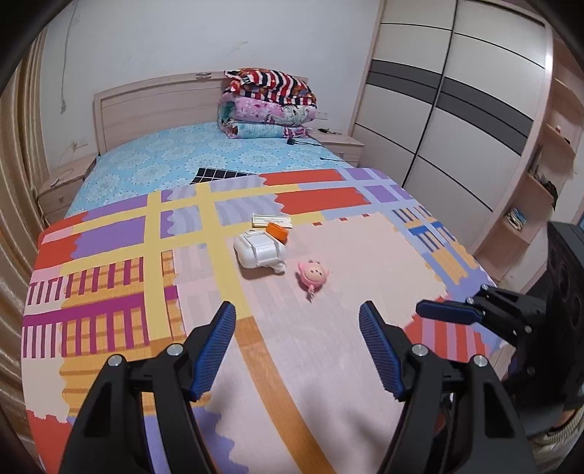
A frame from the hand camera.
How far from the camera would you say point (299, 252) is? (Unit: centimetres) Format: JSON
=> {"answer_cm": 29.3}
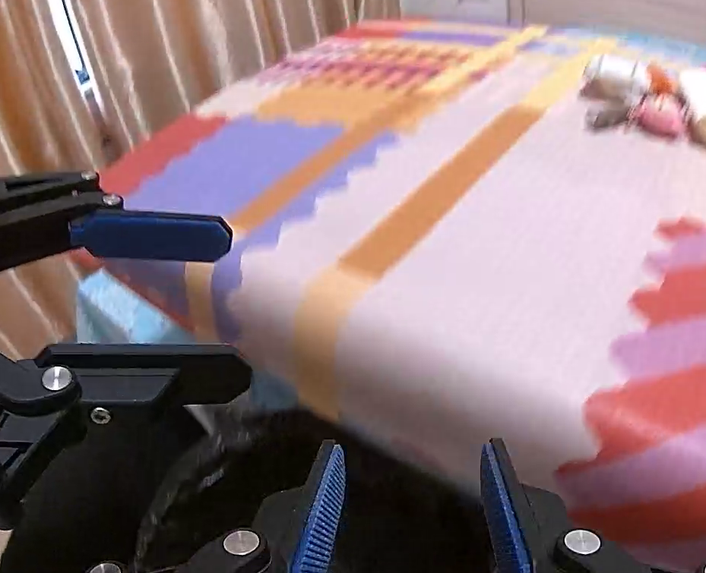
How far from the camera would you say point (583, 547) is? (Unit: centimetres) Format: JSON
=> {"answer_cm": 6.5}
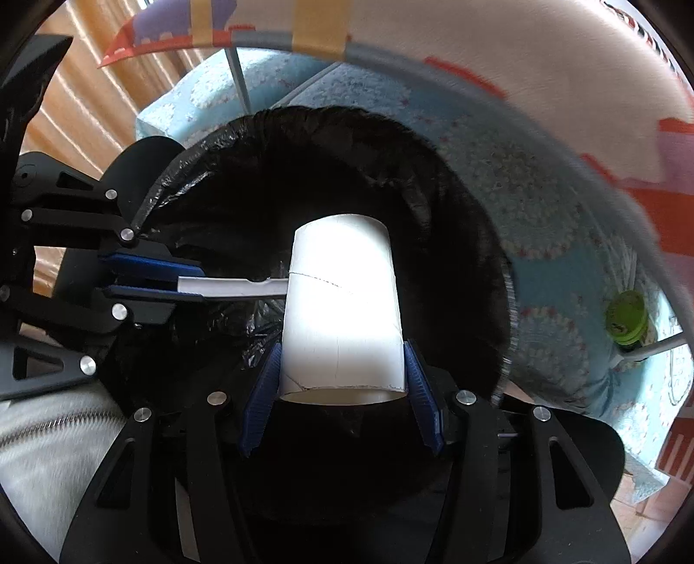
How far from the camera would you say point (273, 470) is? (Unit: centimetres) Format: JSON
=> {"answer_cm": 13.5}
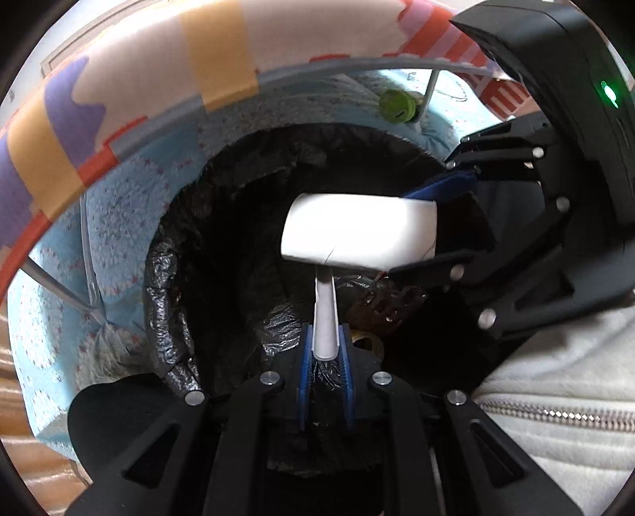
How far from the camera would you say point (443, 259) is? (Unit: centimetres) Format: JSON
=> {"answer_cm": 10.5}
